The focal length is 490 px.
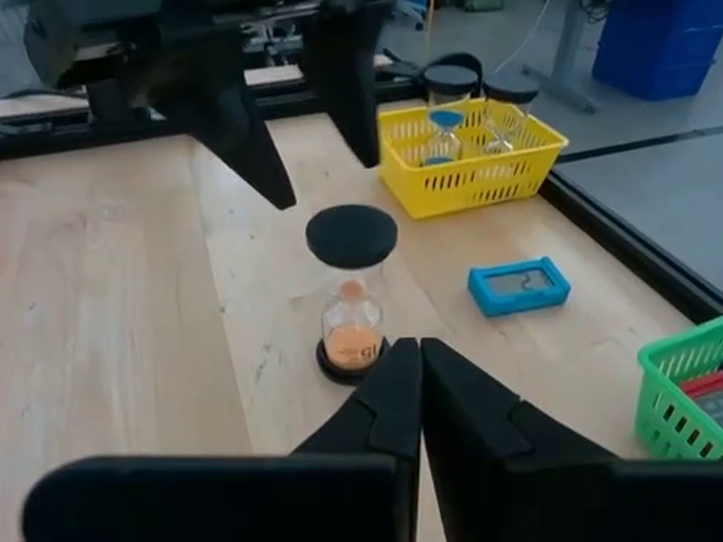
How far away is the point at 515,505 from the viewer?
0.052 metres

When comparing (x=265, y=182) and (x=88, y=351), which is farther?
(x=88, y=351)

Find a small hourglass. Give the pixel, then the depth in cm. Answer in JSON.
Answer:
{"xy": [351, 325], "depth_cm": 27.8}

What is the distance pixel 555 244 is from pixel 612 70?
295.6 centimetres

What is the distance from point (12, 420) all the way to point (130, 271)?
0.132 meters

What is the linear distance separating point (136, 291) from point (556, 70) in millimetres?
2911

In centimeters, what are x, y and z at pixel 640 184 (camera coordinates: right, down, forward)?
(118.1, -36.6, 204.0)

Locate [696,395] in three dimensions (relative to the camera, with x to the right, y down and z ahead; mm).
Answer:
(176, 65, 251)

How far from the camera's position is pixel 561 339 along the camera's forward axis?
32.1 cm

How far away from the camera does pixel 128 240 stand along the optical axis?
1.339ft

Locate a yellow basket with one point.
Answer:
[472, 151]

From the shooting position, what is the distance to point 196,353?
315 mm

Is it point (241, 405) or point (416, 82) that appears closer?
point (241, 405)

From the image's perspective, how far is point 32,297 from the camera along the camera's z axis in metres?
0.356

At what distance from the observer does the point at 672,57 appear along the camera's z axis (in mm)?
2543

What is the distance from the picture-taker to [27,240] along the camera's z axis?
0.409 meters

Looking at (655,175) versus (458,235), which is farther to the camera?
(655,175)

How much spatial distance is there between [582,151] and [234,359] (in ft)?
7.617

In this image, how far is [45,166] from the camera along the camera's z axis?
0.507 m

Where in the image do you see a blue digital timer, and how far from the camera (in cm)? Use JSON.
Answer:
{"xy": [521, 283], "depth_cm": 34.5}
